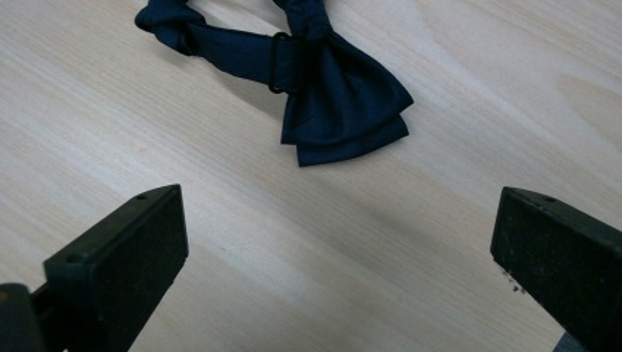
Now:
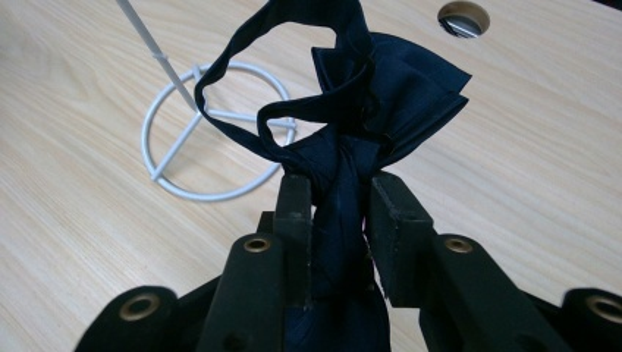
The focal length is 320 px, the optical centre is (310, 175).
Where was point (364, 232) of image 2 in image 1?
moved
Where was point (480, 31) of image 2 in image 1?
out of view
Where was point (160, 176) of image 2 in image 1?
out of view
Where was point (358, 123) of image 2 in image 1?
moved
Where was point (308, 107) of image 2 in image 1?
moved
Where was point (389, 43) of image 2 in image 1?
moved
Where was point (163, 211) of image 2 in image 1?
out of view
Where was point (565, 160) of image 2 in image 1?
out of view
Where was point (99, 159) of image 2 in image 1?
out of view
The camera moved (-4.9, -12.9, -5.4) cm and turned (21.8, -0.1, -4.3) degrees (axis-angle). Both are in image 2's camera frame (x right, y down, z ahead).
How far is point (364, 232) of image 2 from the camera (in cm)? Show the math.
Same point in image 1: it moved, so can't triangulate
Depth ≈ 10.8 cm
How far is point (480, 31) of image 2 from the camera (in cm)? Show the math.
Same point in image 1: out of view, so can't triangulate
Depth ≈ 31.5 cm
